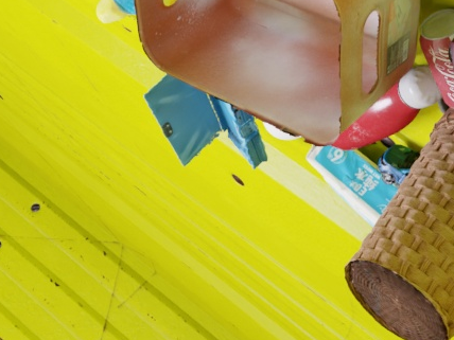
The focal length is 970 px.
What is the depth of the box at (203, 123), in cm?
133.3
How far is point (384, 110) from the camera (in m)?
1.07
